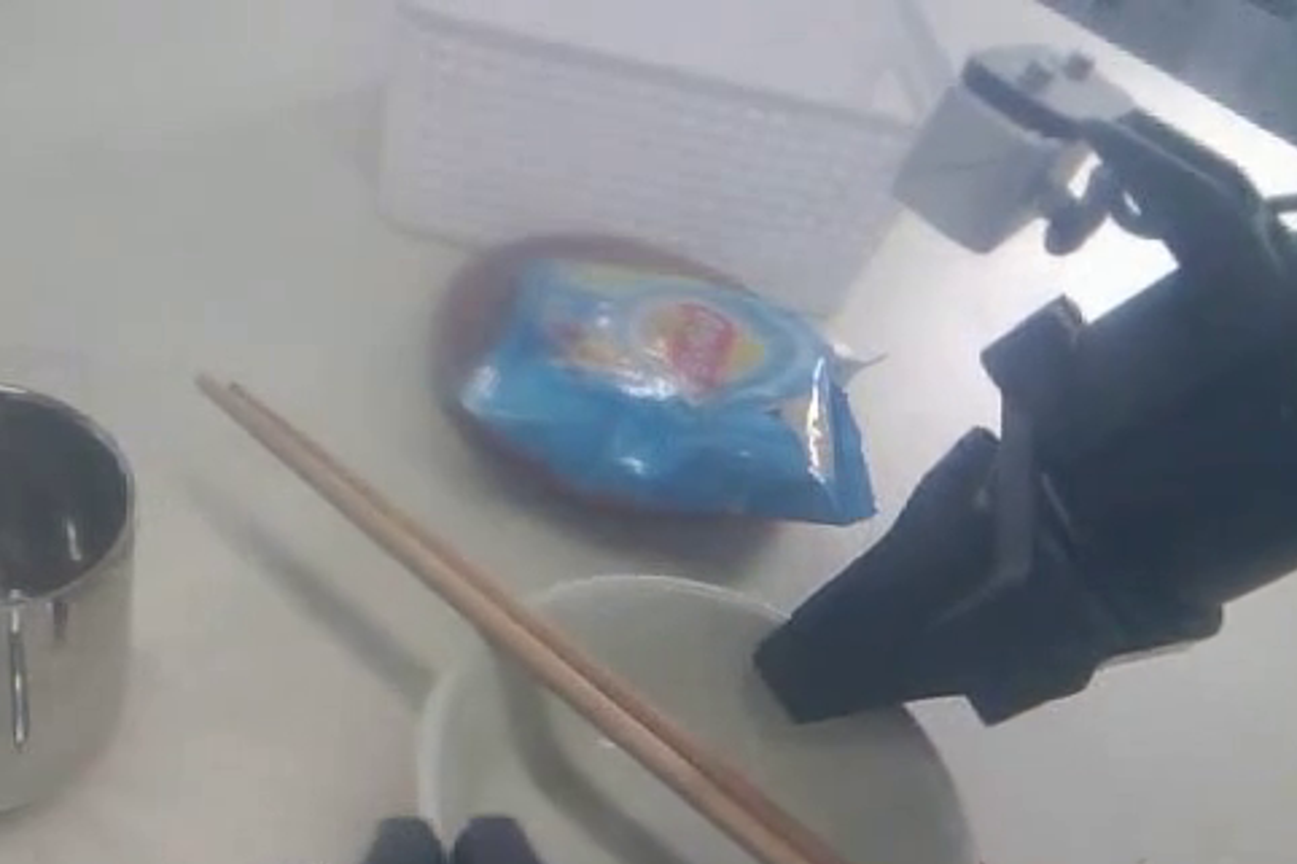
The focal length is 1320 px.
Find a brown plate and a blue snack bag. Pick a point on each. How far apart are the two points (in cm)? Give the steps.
Brown plate: pixel (477, 318), depth: about 47.1 cm
Blue snack bag: pixel (665, 378), depth: about 42.9 cm
Difference across the image: about 6.6 cm
Depth difference = 47.1 - 42.9 = 4.2 cm
Total distance = sqrt(difference across the image^2 + depth difference^2) = sqrt(6.6^2 + 4.2^2) = 7.8 cm
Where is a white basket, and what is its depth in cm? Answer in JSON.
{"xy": [639, 122], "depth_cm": 50.7}
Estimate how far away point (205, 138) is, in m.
0.589
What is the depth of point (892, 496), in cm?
51.1
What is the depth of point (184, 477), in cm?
44.1
